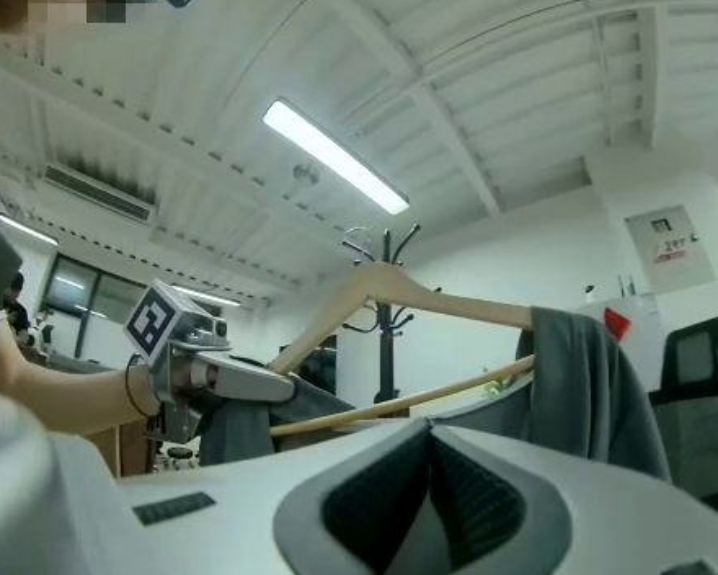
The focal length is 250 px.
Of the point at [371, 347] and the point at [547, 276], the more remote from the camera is the point at [371, 347].
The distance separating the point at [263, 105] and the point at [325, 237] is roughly 1.5 meters.
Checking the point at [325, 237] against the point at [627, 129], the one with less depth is the point at [627, 129].
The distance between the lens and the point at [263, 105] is 1.6 meters.
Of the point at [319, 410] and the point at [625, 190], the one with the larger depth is the point at [625, 190].
